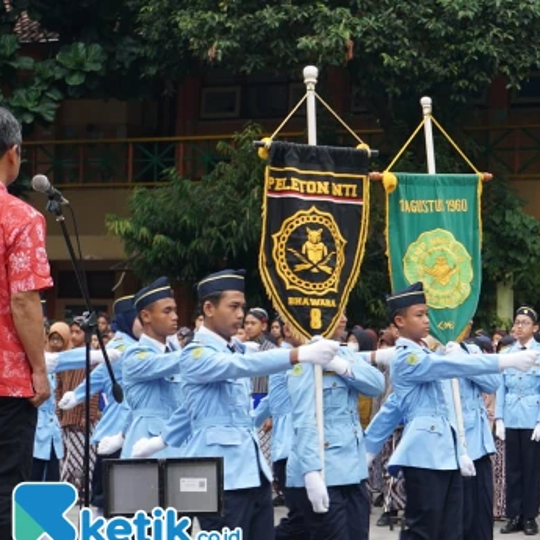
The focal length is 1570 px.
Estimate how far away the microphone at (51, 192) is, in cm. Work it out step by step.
Edge pixels: (30, 182), (69, 202)
Real span parallel to the image plane: about 21.6 cm
Span in pixels = sqrt((69 - 30)^2 + (202 - 182)^2) = 44 px
Depth = focal length * real span / span in pixels = 1570 * 21.6 / 44 = 770.7 cm
